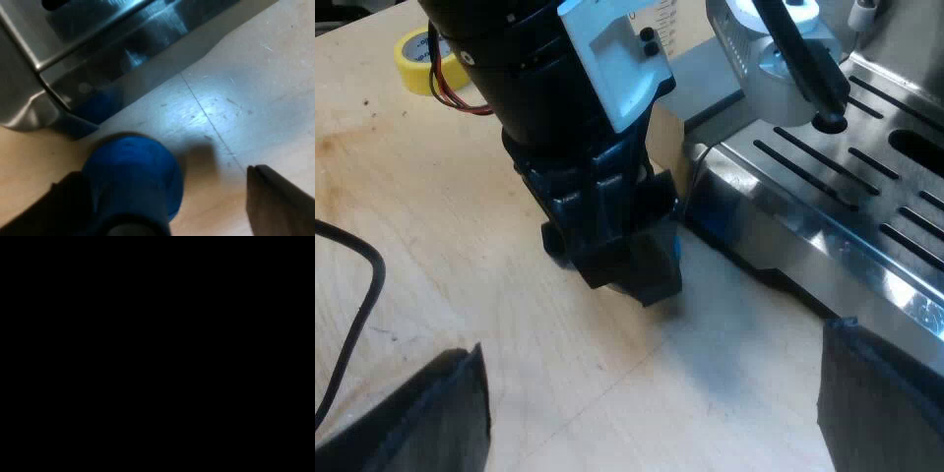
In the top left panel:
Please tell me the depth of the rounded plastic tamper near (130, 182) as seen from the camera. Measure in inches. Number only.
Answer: 4.3
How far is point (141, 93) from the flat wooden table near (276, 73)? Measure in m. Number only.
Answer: 0.074
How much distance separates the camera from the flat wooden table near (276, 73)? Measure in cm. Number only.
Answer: 15.5
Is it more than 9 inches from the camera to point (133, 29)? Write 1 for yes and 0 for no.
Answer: 0
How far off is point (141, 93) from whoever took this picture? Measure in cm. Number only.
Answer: 12.7
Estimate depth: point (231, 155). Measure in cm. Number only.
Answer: 15.8
